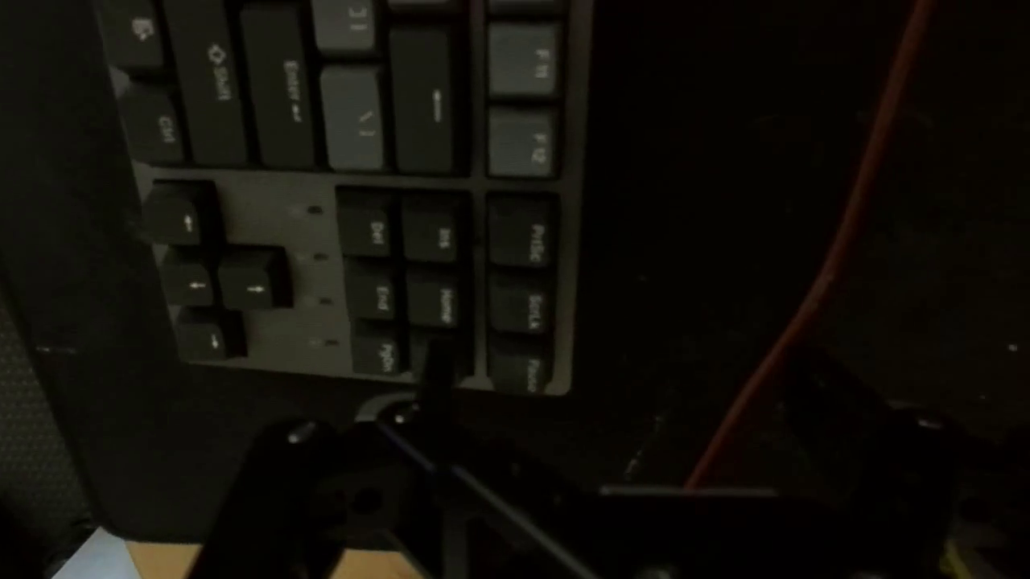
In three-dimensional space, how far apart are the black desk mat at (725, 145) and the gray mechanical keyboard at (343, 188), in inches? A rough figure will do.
4
